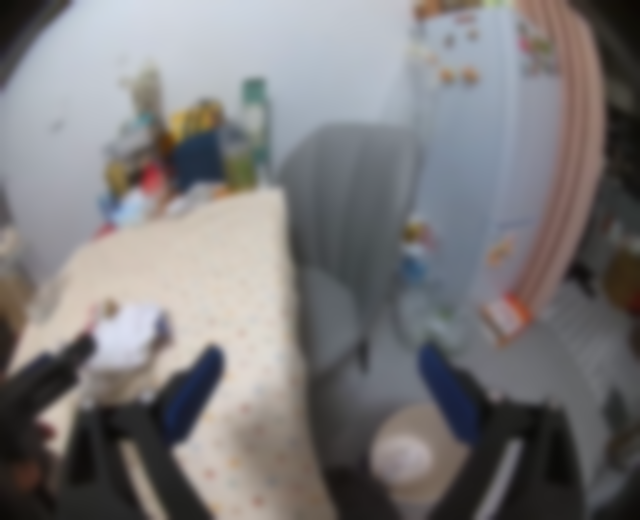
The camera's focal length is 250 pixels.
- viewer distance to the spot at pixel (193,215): 52.6 cm
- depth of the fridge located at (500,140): 56.1 cm
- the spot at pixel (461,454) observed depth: 38.6 cm
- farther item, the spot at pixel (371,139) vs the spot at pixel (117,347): the spot at pixel (371,139)
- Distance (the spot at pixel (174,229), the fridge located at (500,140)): 99.8 cm
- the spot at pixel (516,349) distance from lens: 91.5 cm
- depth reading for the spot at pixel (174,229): 48.2 cm
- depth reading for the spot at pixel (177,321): 27.3 cm
